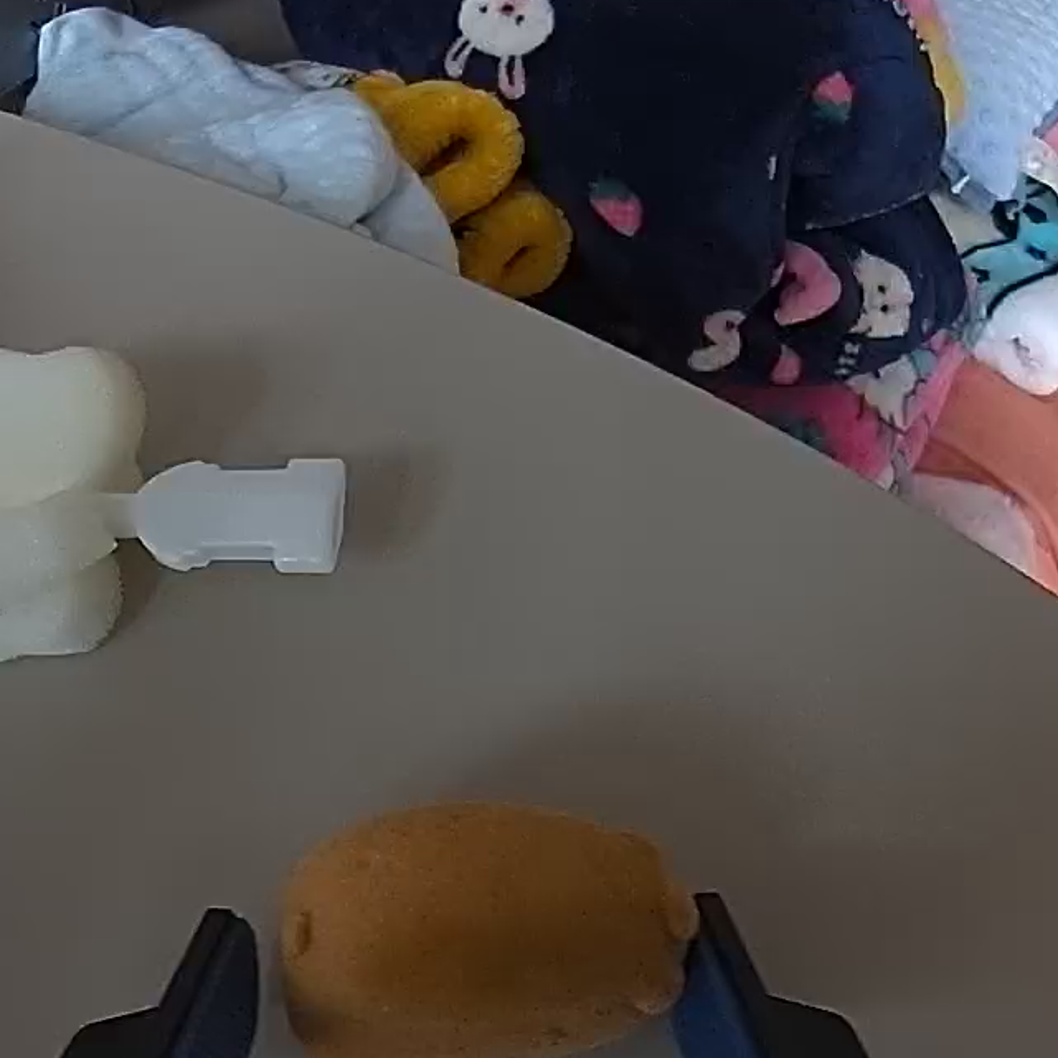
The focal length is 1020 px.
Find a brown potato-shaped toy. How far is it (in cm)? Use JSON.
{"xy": [448, 939], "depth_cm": 9.7}
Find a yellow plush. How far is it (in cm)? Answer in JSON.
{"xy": [458, 136], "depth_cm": 31.0}
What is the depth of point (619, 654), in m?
0.146
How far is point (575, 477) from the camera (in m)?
0.162
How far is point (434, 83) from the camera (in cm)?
32.4
